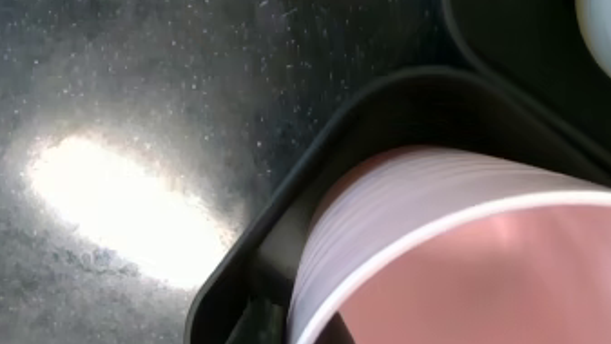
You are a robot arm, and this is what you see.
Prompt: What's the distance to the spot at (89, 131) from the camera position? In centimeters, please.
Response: Around 15.5 cm.

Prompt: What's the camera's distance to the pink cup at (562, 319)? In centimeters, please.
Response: It's roughly 13.9 cm from the lens.

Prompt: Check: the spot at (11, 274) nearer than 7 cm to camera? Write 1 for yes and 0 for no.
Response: 0

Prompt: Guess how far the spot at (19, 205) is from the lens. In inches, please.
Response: Close to 6.2 in.

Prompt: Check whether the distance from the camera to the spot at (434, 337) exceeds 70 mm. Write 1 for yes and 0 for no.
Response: 1

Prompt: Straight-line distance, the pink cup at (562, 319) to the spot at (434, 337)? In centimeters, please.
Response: approx 3.0 cm

